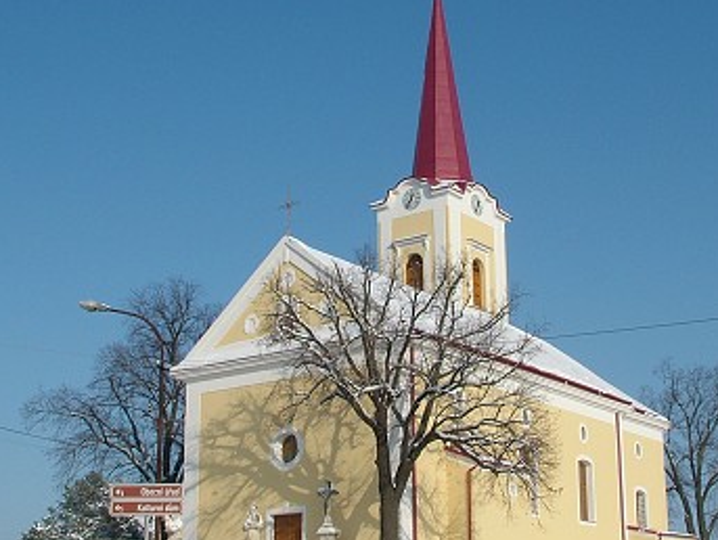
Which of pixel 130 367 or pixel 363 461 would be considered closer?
pixel 363 461

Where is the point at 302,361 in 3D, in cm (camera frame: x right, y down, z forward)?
(-147, 239, 3392)

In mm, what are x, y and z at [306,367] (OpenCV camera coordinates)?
(-1388, 2592, 34476)

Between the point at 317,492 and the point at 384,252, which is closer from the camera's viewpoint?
the point at 317,492

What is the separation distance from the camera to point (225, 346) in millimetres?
39074

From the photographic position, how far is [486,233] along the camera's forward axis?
4648 centimetres

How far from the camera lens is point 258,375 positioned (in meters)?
37.6

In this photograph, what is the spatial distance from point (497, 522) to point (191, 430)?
945 centimetres

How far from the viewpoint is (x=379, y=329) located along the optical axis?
33703mm

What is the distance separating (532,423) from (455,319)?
3655mm

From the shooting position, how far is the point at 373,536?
34230 millimetres

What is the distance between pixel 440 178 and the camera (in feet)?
152

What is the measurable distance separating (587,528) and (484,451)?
10961 mm

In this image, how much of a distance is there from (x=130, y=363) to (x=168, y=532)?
47.2 ft

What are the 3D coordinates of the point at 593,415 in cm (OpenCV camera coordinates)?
(828, 514, 4543)

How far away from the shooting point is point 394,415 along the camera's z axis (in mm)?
33972

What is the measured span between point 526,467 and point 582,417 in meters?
11.2

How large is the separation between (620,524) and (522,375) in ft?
30.5

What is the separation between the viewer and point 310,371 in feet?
114

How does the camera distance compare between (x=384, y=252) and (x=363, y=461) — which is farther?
(x=384, y=252)

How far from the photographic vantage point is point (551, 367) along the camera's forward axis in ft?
150
